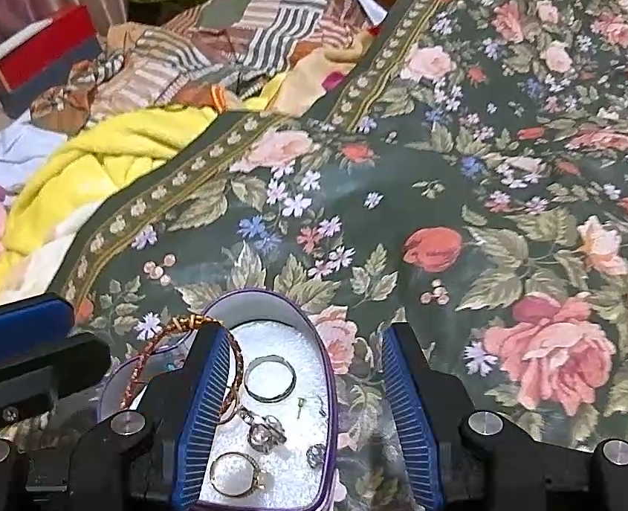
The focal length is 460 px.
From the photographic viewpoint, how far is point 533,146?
38.1cm

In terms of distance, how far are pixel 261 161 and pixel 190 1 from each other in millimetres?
1307

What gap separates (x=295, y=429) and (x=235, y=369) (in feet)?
0.12

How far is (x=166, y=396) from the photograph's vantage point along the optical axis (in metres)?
0.09

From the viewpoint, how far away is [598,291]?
0.640ft

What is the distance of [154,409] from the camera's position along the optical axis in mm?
87

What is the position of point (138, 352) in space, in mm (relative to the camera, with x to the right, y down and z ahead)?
(-88, 50, 218)

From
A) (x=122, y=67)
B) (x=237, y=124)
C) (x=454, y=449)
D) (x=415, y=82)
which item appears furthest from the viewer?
(x=122, y=67)

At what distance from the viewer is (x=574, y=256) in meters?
0.21

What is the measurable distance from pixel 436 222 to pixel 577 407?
115mm

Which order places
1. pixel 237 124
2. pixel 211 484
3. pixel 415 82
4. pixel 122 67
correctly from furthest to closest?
pixel 122 67
pixel 415 82
pixel 237 124
pixel 211 484

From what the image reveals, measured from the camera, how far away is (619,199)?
0.884 feet

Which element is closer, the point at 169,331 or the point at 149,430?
the point at 149,430

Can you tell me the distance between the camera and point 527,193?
0.26 m

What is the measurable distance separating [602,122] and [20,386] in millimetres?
476

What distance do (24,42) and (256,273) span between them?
0.98 meters

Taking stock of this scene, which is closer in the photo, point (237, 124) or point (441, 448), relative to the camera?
point (441, 448)

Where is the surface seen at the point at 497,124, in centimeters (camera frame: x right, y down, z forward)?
(18.2, -12.6, 41.6)

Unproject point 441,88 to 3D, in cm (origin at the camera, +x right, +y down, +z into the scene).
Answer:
(12.7, -16.3, 42.1)

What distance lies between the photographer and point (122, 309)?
0.23 m

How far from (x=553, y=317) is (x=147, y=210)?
0.798 ft

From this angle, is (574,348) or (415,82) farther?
(415,82)

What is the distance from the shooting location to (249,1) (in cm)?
92.3
